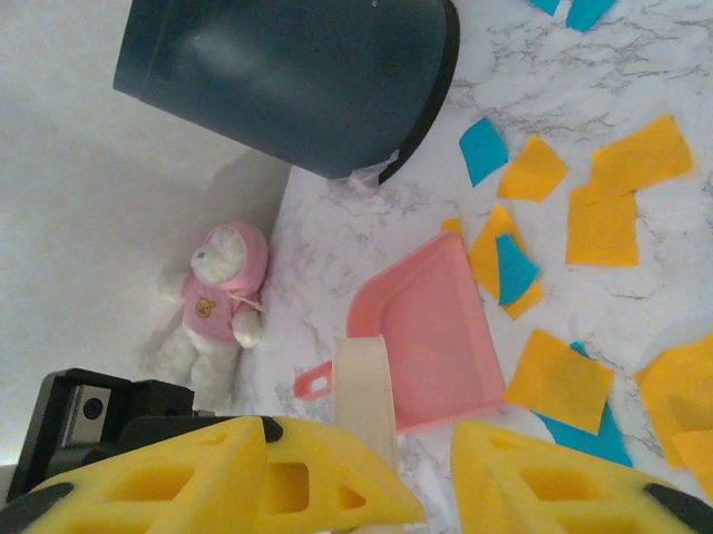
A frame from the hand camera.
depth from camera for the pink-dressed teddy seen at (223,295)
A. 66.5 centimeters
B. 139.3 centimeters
A
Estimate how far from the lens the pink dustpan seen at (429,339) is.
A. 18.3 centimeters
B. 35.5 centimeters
B
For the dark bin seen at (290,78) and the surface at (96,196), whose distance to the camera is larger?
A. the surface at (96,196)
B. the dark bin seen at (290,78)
A
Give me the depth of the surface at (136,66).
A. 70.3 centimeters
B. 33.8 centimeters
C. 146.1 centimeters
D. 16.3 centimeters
B
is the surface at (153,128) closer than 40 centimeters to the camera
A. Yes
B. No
B
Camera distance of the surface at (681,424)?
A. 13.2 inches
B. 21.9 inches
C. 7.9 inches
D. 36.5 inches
C
